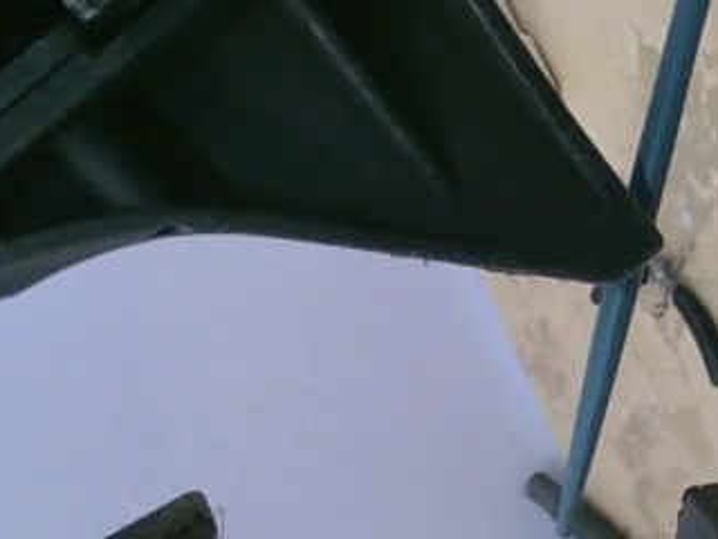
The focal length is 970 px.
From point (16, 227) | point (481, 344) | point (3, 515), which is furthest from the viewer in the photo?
point (481, 344)

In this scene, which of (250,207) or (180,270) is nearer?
(250,207)

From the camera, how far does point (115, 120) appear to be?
0.15 m

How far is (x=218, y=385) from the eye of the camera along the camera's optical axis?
687 millimetres

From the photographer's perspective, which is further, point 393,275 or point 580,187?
point 393,275

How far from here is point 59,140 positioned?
0.15 metres

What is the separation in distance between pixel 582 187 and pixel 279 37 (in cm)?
5.4

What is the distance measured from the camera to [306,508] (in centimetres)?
66.9

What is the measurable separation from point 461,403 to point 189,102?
0.58 metres

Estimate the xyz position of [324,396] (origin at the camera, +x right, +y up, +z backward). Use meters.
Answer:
(-0.023, -0.092, -0.700)

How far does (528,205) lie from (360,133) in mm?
30

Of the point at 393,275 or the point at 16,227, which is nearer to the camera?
the point at 16,227

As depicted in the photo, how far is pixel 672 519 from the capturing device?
0.58m

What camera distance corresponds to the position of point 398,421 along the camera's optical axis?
0.70 meters

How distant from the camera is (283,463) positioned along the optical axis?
0.68 meters

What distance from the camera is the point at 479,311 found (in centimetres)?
74.8

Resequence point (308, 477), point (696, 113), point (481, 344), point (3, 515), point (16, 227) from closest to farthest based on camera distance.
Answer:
point (16, 227)
point (696, 113)
point (3, 515)
point (308, 477)
point (481, 344)

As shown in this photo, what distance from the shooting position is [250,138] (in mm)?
159

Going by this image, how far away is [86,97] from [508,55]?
64mm

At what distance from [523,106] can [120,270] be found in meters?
0.57

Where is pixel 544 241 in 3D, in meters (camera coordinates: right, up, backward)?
(0.032, 0.005, -0.163)

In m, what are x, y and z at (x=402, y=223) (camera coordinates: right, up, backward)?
(0.008, 0.007, -0.162)

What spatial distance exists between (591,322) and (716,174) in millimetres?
163
